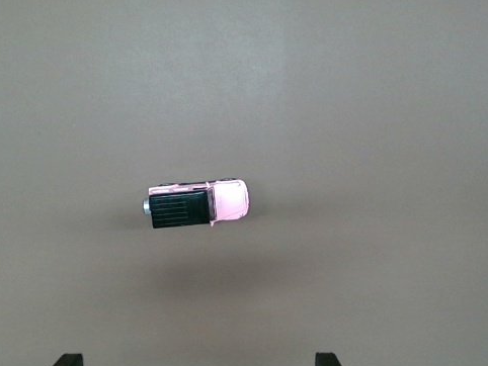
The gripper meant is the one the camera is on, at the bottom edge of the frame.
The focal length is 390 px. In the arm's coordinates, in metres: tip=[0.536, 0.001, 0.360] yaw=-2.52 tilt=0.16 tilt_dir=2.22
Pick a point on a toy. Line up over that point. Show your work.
Toy: at (199, 202)
Spot straight below the gripper: (214, 199)
Offset right in the picture ≈ -0.018 m
Offset up in the picture ≈ -0.002 m
Picture right, in the arm's axes = (cos(yaw), sin(yaw)) = (cos(-2.52), sin(-2.52)) = (-0.813, -0.582)
Picture up, in the arm's axes = (-sin(yaw), cos(yaw)) = (0.582, -0.813)
Move = offset right × picture right + offset up × picture up = -0.018 × (-0.813, -0.582) + (-0.002) × (0.582, -0.813) = (0.013, 0.012) m
New position = tip + move = (0.536, 0.001) + (0.013, 0.012) = (0.549, 0.013) m
Distance to move = √(0.013² + 0.012²) = 0.018 m
Lined up to begin with (within 0.02 m)? 0.018 < 0.02, so yes
